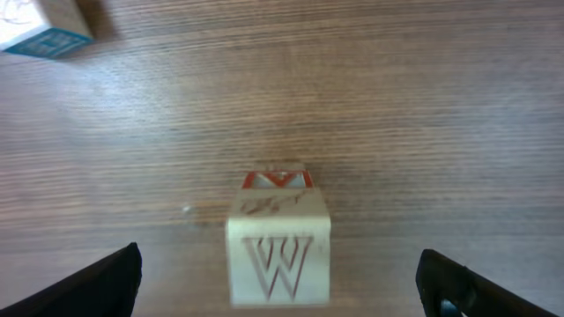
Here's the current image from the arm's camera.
- How far away does the tower near (278, 255) sit from the point where this was shot, in millimetres?
- 85 millimetres
- Measure how far the tower near (278, 255) and pixel (432, 104) are from each other. (in millimetres)
- 132 millimetres
- Looking at this photo, what's the depth of pixel (79, 114), in millimetres?
- 168 millimetres
- How much distance separates the camera from pixel (63, 29), in millimetres?
- 137 millimetres
- how far away is pixel (349, 63) from the camera in this shot
(in millimetres)
- 159 millimetres
- Please tell me the depth of pixel (507, 113) as seen from the camera. (in millimetres)
- 163 millimetres
